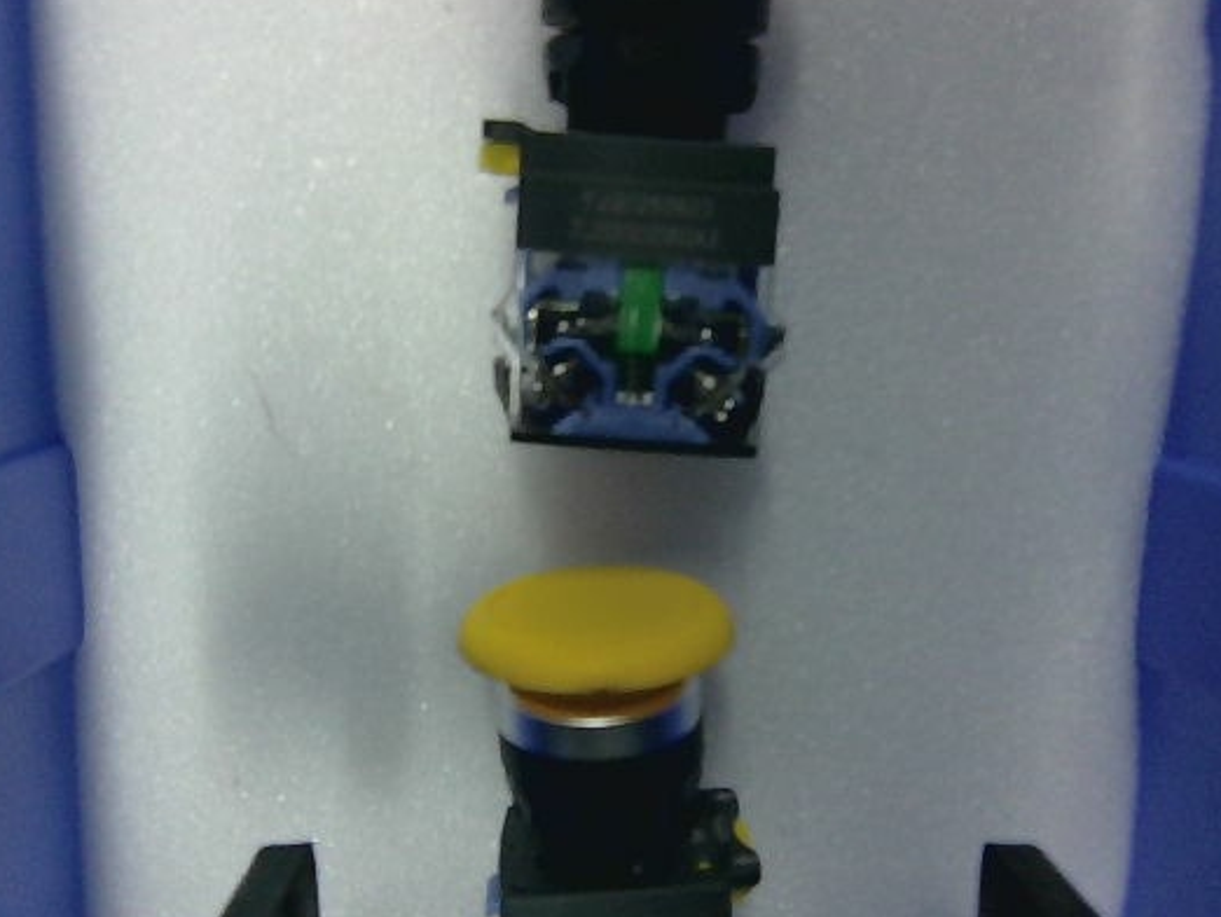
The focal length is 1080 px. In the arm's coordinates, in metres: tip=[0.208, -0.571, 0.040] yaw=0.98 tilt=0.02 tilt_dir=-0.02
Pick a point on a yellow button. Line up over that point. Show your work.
Yellow button: pixel (592, 630)
Going straight down, the gripper lands at: (658, 865)
Gap right in the picture: about -0.010 m
Gap up in the picture: about 0.038 m
Picture right, in the arm's axes = (cos(yaw), sin(yaw)) = (cos(0.98), sin(0.98)) = (0.557, 0.830)
Picture up, in the arm's axes = (-sin(yaw), cos(yaw)) = (-0.830, 0.557)
Move = gap right * picture right + gap up * picture up = -0.010 * (0.557, 0.830) + 0.038 * (-0.830, 0.557) = (-0.037, 0.013) m
New position = tip + move = (0.208, -0.571) + (-0.037, 0.013) = (0.171, -0.558) m
Distance to move = sqrt((-0.037)^2 + 0.013^2) = 0.039 m
Lined up already (within 0.02 m)? 0.039 >= 0.02, so no
